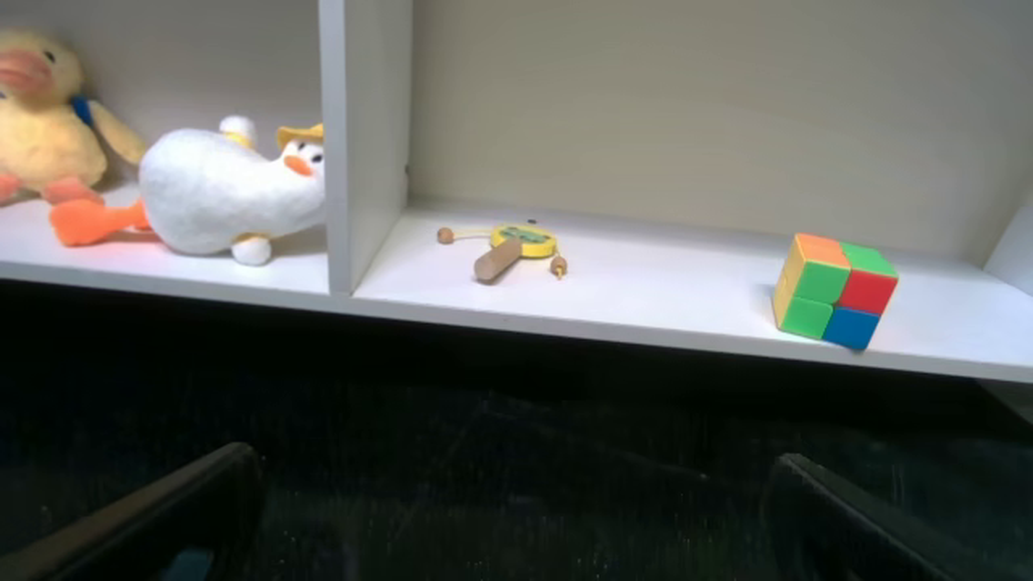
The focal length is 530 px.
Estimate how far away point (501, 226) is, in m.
0.416
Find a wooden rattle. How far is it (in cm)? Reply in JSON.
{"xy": [504, 249], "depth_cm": 37.1}
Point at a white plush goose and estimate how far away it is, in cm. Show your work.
Pixel: (228, 194)
Edges: (184, 252), (196, 130)
Size in pixels = √((196 - 184)² + (252 - 130)²) = 123 px
True size ≈ 7.7 cm
Distance from the camera = focal length × true size / size in pixels = 530 × 7.7 / 123 = 33.2 cm
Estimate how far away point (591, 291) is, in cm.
35.7
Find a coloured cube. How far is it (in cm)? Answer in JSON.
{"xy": [835, 291], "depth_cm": 31.8}
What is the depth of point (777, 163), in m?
0.479
